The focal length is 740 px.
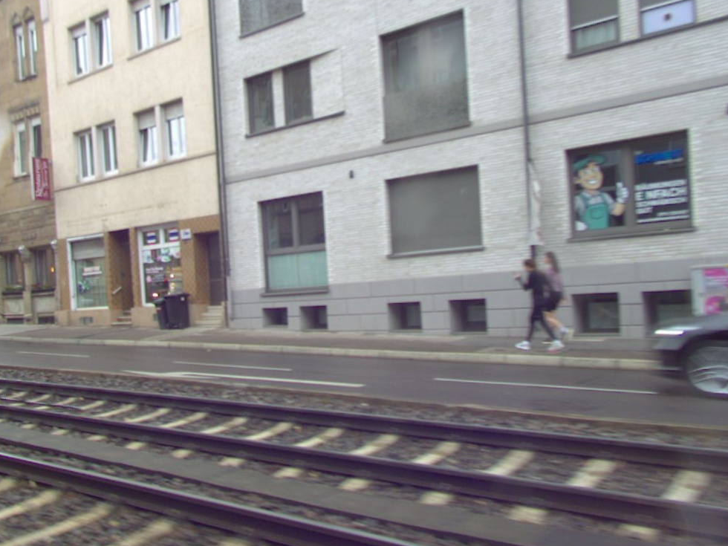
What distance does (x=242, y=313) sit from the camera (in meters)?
20.5

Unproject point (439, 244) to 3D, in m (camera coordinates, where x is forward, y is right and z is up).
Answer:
(17.45, 1.68, 0.63)

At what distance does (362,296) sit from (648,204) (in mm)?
6563

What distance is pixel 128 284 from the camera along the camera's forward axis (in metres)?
24.6

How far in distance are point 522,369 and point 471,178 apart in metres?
5.14

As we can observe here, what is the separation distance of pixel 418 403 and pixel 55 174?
70.6 feet

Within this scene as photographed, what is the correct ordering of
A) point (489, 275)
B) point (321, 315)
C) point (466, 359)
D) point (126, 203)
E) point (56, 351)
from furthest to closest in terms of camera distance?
point (126, 203) > point (321, 315) > point (56, 351) > point (489, 275) > point (466, 359)

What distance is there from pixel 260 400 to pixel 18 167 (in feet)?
73.5

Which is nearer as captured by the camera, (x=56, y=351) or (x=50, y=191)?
(x=56, y=351)

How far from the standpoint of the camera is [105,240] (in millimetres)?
24076

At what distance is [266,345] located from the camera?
17078 millimetres

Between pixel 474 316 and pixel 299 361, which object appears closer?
pixel 299 361

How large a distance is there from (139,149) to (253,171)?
532 centimetres

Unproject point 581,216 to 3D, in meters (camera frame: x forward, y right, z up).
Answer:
(15.76, 4.31, 1.09)

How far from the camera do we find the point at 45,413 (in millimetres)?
8150

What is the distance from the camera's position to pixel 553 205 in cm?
1583

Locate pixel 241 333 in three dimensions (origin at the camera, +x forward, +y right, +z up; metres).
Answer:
(20.00, -3.36, -1.62)

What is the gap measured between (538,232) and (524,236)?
467mm

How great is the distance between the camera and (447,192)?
17281 millimetres

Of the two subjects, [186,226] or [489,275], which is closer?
[489,275]

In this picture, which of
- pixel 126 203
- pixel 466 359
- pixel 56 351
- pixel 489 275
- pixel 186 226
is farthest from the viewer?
pixel 126 203

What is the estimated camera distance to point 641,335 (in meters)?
15.0

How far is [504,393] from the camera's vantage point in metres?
9.54
